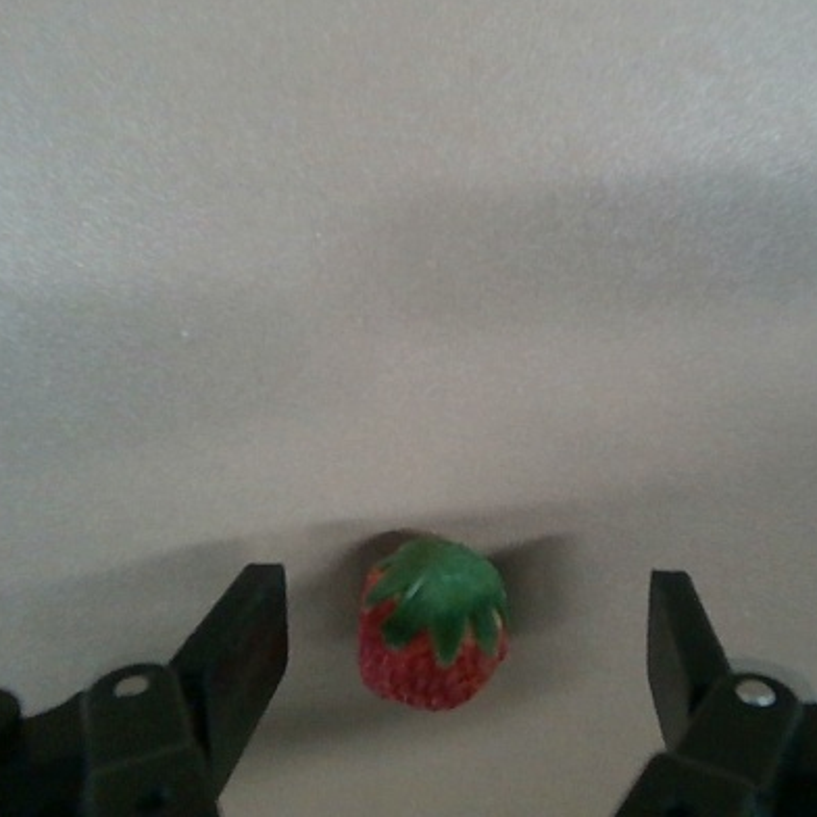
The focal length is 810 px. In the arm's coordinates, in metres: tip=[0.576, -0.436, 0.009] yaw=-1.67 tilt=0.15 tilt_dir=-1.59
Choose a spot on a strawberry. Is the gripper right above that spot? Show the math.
Strawberry: pixel (434, 599)
Where the gripper would land: (466, 631)
Gap right in the picture: about -0.007 m
Gap up in the picture: about 0.010 m
Picture right, in the arm's axes = (cos(yaw), sin(yaw)) = (cos(-1.67), sin(-1.67)) = (-0.099, -0.995)
Picture up, in the arm's axes = (-sin(yaw), cos(yaw)) = (0.995, -0.099)
Move = gap right * picture right + gap up * picture up = -0.007 * (-0.099, -0.995) + 0.010 * (0.995, -0.099) = (0.011, 0.006) m
Goal = tip + move = (0.576, -0.436) + (0.011, 0.006) = (0.587, -0.430) m
Length of the move = sqrt(0.011^2 + 0.006^2) = 0.013 m
Lined up (within 0.02 m)? 0.013 < 0.02, so yes
